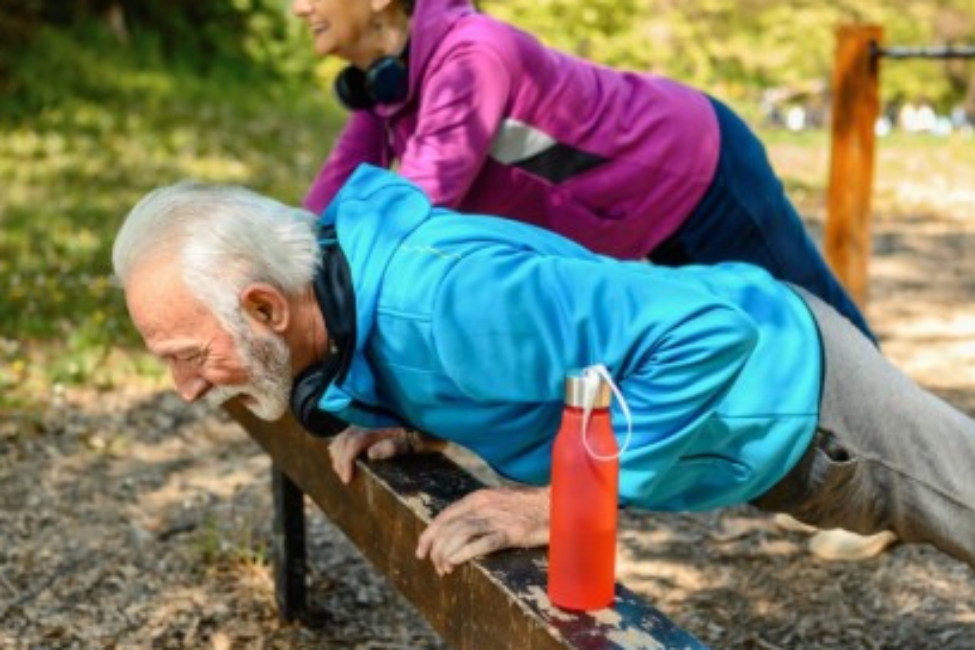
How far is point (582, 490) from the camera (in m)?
2.00
